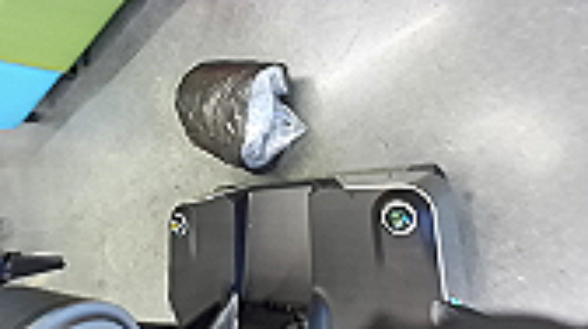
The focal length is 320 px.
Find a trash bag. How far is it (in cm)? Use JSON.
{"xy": [243, 124], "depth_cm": 81.1}
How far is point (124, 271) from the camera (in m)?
1.427
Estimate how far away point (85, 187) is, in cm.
157.6
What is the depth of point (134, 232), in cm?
138.0
